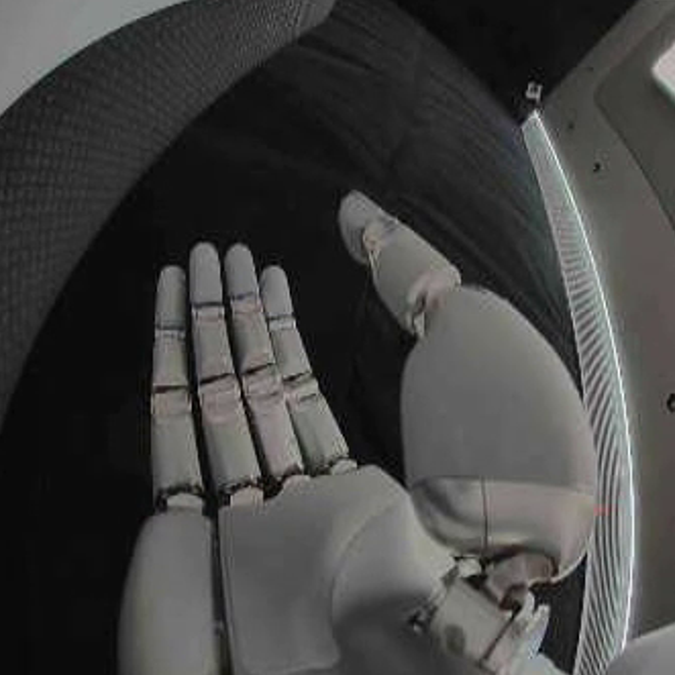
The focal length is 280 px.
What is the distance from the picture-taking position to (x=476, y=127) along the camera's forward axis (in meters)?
1.485

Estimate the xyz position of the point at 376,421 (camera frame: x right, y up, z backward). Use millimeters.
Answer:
(84, -148, -596)

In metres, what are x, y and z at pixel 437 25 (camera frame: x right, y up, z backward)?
(0.891, 2.308, -1.786)

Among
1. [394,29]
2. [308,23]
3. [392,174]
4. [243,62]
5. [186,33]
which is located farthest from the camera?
[394,29]

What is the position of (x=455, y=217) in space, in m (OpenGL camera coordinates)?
(0.468, 0.381, -0.989)

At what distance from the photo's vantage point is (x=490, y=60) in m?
1.872

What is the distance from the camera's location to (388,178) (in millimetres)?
882

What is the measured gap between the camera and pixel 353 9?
4.568 feet

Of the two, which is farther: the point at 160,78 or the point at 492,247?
the point at 492,247

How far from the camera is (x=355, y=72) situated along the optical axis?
1.061 m

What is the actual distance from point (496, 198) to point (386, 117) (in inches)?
27.41

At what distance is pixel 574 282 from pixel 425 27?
7.471ft

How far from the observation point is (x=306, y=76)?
89.8 cm

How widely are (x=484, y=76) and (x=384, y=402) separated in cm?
289.5

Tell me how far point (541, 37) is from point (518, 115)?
0.728 metres

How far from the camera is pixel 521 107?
201.2cm

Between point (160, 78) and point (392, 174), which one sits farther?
point (392, 174)

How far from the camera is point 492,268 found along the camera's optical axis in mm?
989

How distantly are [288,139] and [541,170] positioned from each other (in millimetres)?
2372

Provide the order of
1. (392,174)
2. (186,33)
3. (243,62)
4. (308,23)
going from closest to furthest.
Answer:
(186,33) → (243,62) → (308,23) → (392,174)

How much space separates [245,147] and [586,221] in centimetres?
228.1

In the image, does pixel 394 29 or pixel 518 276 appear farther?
pixel 394 29

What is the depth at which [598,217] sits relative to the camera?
52.76 inches
